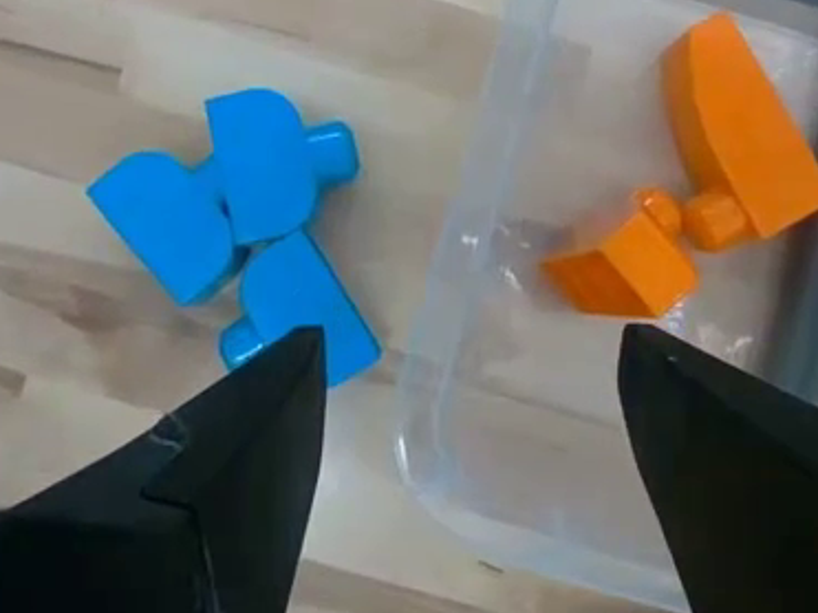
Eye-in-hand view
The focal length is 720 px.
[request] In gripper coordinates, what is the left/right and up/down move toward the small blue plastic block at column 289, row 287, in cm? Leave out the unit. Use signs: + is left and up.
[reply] (6.6, -6.8)
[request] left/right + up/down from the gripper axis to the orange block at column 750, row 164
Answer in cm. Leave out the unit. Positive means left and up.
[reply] (-13.0, -2.2)
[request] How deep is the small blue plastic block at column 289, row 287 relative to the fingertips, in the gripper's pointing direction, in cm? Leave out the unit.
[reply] 17.6
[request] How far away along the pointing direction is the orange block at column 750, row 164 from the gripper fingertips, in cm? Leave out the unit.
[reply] 20.4
